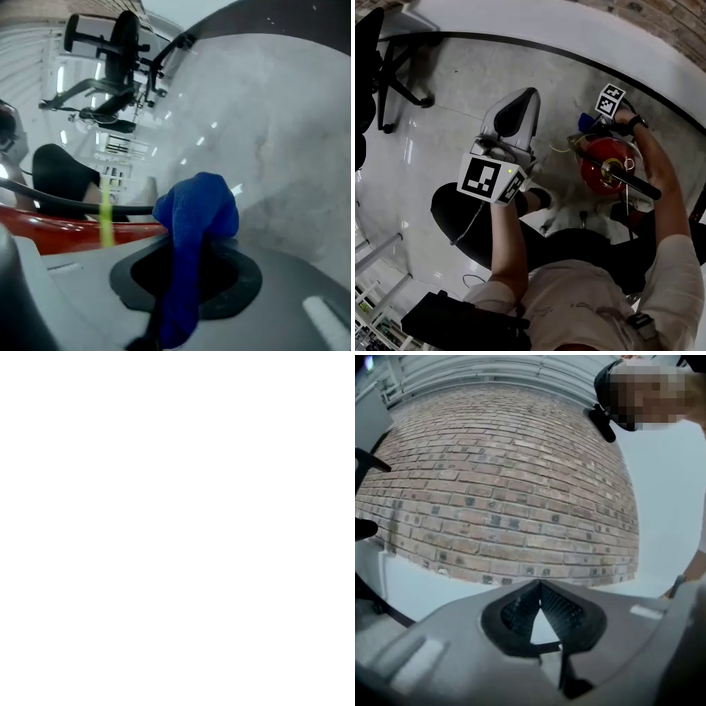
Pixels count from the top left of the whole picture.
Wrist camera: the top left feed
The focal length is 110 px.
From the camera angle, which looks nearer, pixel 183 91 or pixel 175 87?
pixel 183 91

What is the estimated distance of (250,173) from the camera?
4.72 inches

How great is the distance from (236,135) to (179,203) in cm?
13.1

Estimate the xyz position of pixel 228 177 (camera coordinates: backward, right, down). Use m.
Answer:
(-0.149, 0.074, 0.002)

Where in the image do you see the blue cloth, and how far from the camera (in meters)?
[197,211], 0.085 meters

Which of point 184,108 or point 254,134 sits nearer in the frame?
point 254,134

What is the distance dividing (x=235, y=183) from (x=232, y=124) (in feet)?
0.31

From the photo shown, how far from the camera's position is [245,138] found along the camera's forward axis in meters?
0.13

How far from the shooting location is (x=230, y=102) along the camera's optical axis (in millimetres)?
166

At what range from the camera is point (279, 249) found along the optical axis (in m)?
0.07

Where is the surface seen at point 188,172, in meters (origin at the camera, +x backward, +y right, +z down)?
(-0.235, 0.027, -0.006)

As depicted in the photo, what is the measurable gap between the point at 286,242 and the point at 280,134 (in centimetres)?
11.2

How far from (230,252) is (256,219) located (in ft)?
0.23

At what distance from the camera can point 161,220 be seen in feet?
0.33

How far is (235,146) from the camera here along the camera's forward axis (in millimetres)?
146

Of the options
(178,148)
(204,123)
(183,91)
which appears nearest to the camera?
(204,123)

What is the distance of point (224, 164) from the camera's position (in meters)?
0.16

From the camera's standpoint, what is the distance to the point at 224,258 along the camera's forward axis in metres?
0.06
